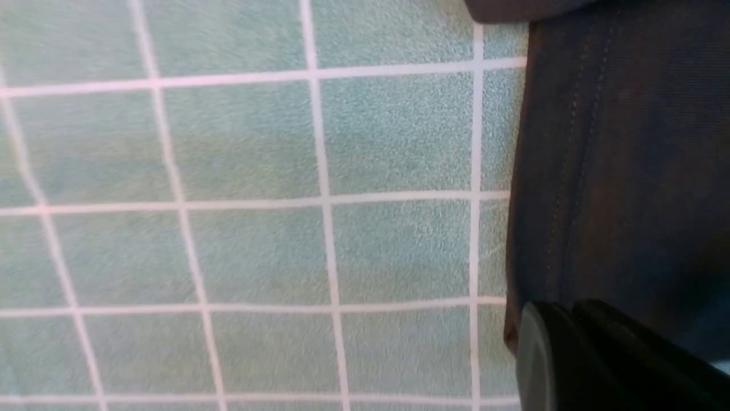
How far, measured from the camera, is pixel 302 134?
0.159 meters

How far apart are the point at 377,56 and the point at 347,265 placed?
69mm

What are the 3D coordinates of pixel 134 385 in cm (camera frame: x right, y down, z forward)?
(-9.0, 6.7, 20.0)

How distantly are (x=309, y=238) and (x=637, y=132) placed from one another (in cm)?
10.6

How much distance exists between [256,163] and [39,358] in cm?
12.0

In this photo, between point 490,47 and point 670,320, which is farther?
point 670,320

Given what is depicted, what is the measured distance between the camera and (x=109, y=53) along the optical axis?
0.500ft

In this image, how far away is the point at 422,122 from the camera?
0.156 metres

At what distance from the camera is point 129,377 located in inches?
7.80

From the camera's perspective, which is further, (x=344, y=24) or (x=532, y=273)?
(x=532, y=273)

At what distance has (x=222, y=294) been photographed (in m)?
0.183

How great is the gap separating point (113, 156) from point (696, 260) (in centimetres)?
18.9

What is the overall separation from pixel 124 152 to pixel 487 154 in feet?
0.376

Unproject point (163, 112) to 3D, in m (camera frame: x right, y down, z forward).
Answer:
(-0.063, -0.031, 0.159)

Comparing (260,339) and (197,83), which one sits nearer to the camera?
(197,83)

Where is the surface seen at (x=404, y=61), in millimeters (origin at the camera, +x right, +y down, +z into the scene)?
(11, -44, 149)

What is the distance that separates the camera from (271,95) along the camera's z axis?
6.11 inches

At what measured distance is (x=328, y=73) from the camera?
15.2cm

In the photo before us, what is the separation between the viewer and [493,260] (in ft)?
0.566

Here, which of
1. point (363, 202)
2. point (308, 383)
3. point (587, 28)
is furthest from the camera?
point (308, 383)

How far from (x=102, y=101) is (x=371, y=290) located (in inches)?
4.11

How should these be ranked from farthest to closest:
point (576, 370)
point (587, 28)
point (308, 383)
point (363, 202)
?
point (308, 383), point (363, 202), point (587, 28), point (576, 370)

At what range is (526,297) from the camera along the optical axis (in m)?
0.174
